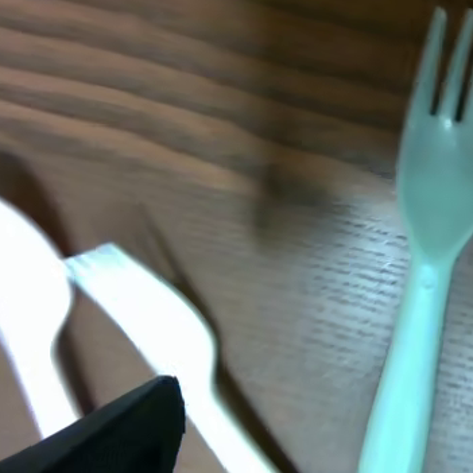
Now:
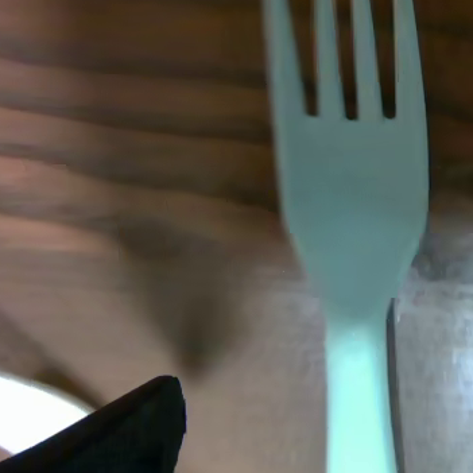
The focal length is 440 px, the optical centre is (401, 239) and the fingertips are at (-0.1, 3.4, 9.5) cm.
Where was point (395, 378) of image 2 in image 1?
[446, 317]
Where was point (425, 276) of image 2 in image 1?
out of view
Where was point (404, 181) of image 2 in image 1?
out of view
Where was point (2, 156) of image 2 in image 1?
[205, 115]
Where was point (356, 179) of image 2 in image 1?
[451, 163]
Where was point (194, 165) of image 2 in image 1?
[337, 138]
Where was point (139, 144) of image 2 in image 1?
[301, 119]
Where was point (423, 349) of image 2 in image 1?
[466, 302]
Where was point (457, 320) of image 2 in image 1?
out of view
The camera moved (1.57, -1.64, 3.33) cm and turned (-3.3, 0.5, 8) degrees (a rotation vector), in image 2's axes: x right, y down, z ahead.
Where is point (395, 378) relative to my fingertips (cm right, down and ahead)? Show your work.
Match in image 1: (446, 317)
Lens distortion: small
With the camera's turn undone = (446, 317) rotated by (3.3, -0.5, -8) degrees = (450, 284)
Disparity in y = 284 - 378 = -94 px
Pixels from centre = 284 - 239 = 45 px
Depth = (focal length · move down - pixels from centre · move ahead) / disparity = (440 · (-1.64) - 45 · 3.33) / (-94) = (-721.6 - 149.85) / (-94) = -871.45 / (-94) = 9.3 cm
Right of the camera = (x - centre x) · depth / focal length = (395 - 401) · 9.3 / 440 = -0.1 cm
Down from the camera = (y - centre y) · depth / focal length = (378 - 239) · 9.3 / 440 = 2.9 cm
From the fingertips = (right, down, depth) - fingertips = (-0.1, 2.9, 9.3) - (-0.1, 3.4, 9.5) = (0.0, -0.5, -0.2) cm
Between the fingers? yes
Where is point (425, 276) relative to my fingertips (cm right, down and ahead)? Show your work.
Match in image 1: out of view, so can't triangulate
Depth by eye ≈ 8.8 cm
Right of the camera = (x - centre x) · depth / focal length = (425 - 401) · 8.8 / 440 = 0.5 cm
Down from the camera = (y - centre y) · depth / focal length = (276 - 239) · 8.8 / 440 = 0.7 cm
From the fingertips = (right, down, depth) - fingertips = (0.5, 0.7, 8.8) - (-0.1, 3.4, 9.5) = (0.6, -2.7, -0.7) cm
Between the fingers? no
